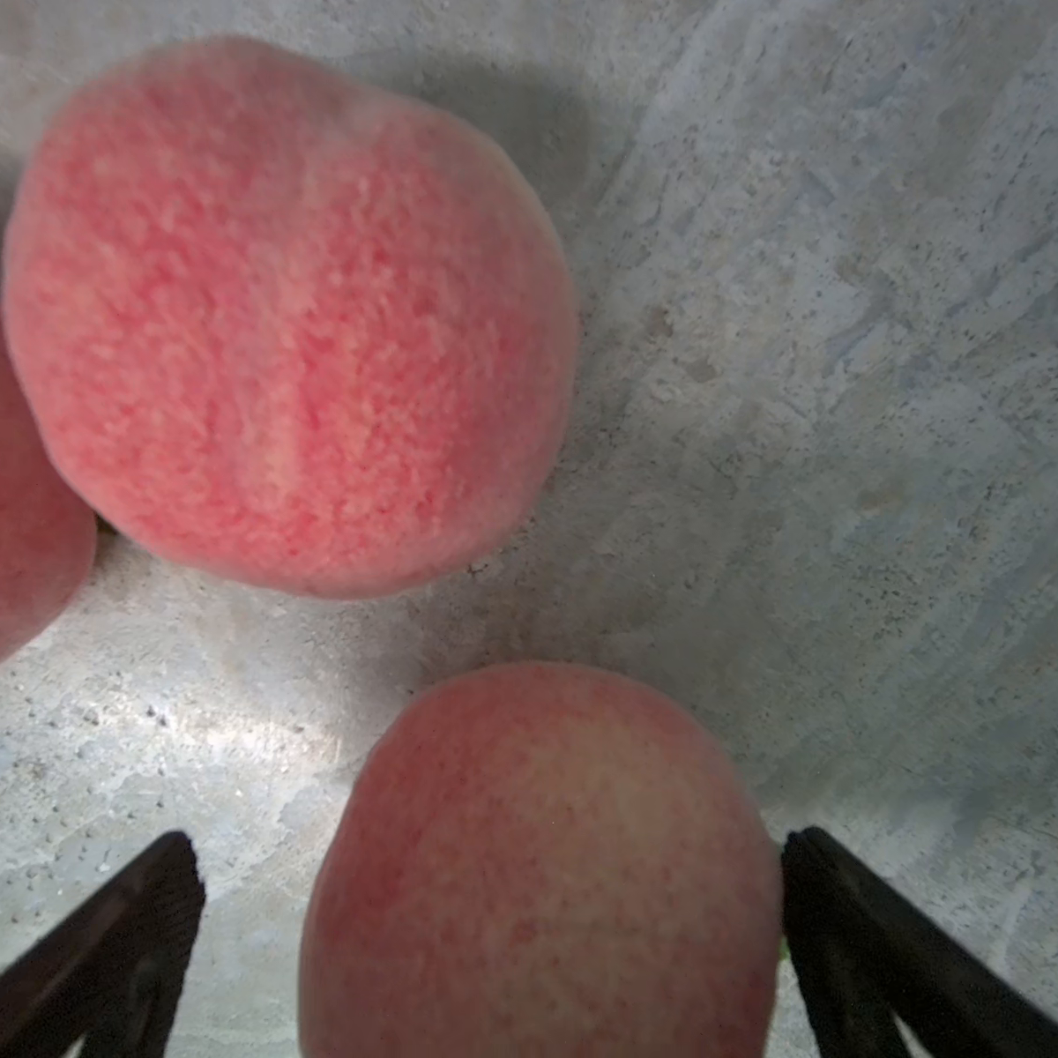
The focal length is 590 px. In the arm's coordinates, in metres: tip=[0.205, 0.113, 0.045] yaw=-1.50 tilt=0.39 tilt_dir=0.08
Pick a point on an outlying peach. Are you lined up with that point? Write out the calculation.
Outlying peach: pixel (533, 880)
Where the gripper would land: (479, 863)
Gap right in the image: about 0.007 m
Gap up in the image: about 0.012 m (as if seen from straight overhead; perspective puts the point's pixel below the landing spot)
Image right, in the arm's axes = (cos(yaw), sin(yaw)) = (cos(-1.50), sin(-1.50)) = (0.071, -0.997)
Image up, in the arm's axes = (-sin(yaw), cos(yaw)) = (0.997, 0.071)
Move = gap right * image right + gap up * image up = 0.007 * (0.071, -0.997) + 0.012 * (0.997, 0.071) = (0.012, -0.006) m
Goal = tip + move = (0.205, 0.113) + (0.012, -0.006) = (0.217, 0.107) m
Distance to move = sqrt(0.012^2 + (-0.006)^2) = 0.013 m
Lined up (within 0.02 m)? 0.013 < 0.02, so yes
